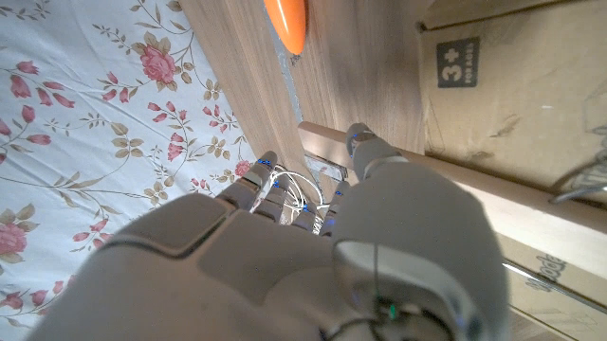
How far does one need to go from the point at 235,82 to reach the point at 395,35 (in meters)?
0.338

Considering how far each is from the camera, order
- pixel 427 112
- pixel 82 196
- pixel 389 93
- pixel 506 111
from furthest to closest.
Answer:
pixel 82 196
pixel 389 93
pixel 427 112
pixel 506 111

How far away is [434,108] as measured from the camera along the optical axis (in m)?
0.119

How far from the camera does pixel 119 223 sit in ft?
1.442

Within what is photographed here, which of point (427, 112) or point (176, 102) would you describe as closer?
point (427, 112)

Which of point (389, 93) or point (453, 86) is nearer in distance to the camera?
point (453, 86)

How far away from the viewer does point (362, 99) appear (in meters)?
0.231

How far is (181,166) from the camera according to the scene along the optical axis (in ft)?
1.616

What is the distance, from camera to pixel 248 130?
1.769 feet

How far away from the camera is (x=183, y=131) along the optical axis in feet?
1.549

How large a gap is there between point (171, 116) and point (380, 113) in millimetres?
434

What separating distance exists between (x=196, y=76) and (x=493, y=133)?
51.6 cm

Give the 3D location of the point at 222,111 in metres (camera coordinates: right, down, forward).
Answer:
(-0.209, -0.151, 0.519)

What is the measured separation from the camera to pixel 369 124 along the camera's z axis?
0.807 feet

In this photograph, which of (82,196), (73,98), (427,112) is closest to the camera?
(427,112)

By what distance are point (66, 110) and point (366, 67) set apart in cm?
47.2

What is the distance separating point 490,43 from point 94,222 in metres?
0.604

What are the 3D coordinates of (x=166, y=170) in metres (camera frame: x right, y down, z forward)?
(-0.316, -0.016, 0.473)

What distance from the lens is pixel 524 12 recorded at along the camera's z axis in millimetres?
75

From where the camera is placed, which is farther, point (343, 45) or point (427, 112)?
point (343, 45)

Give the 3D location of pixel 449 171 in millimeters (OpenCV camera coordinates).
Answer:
(83, -3, 124)

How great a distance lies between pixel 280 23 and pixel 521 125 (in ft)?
0.655

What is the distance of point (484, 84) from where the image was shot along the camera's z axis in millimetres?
97
